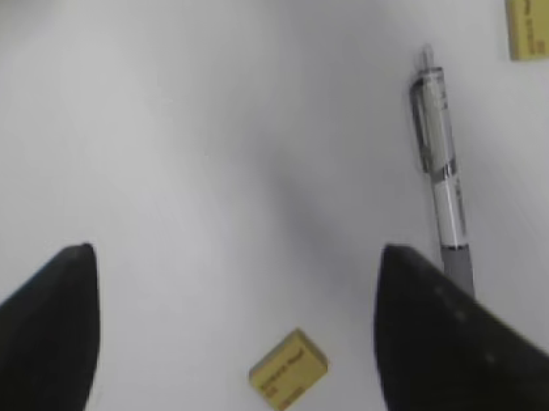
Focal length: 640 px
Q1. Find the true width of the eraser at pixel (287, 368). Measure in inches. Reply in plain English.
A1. Measured across, the eraser at pixel (287, 368) comes to 0.9 inches.

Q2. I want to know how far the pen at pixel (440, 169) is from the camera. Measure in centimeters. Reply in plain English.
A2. From the viewpoint of this photo, the pen at pixel (440, 169) is 29.5 centimeters away.

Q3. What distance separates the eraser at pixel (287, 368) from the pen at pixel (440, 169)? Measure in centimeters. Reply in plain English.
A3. The eraser at pixel (287, 368) and the pen at pixel (440, 169) are 11.6 centimeters apart.

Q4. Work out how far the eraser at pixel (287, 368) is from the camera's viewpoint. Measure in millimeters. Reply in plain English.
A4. From where the picture was taken, the eraser at pixel (287, 368) is about 302 millimeters away.

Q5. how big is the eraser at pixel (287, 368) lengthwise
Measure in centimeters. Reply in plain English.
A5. Physically, the eraser at pixel (287, 368) is about 3.5 centimeters in length.

